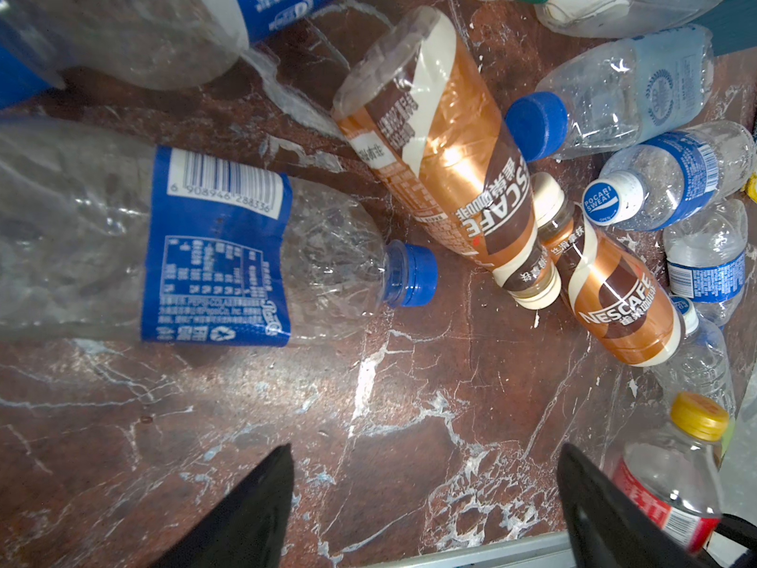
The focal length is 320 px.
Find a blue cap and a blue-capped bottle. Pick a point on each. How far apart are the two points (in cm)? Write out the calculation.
Blue cap: pixel (538, 113), depth ≈ 16.3 cm
Blue-capped bottle: pixel (131, 239), depth ≈ 9.0 cm
Offset across the image ≈ 15.7 cm
Depth offset = 16.3 − 9.0 = 7.3 cm
Total distance = √(offset across the image² + depth offset²) = √(15.7² + 7.3²) = 17.3 cm
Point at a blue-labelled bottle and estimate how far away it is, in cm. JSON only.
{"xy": [162, 44], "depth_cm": 9.0}
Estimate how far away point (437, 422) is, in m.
0.217
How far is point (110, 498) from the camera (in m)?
0.135
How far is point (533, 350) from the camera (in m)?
0.255
